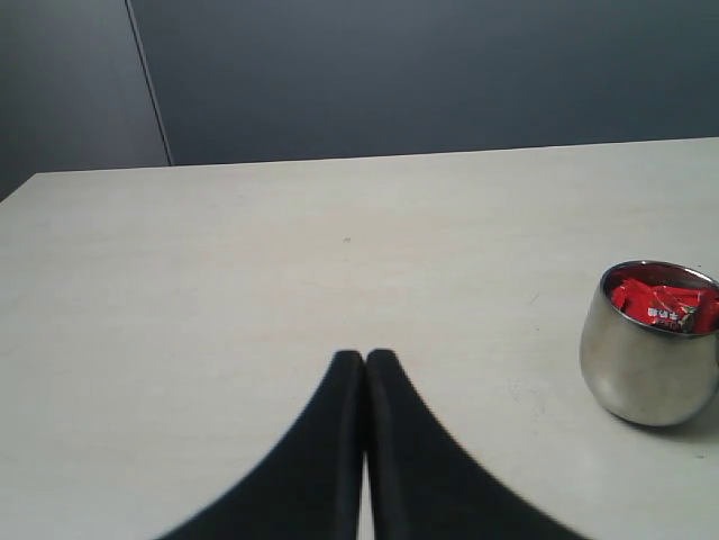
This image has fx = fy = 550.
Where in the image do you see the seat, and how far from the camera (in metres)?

I can't see the seat here.

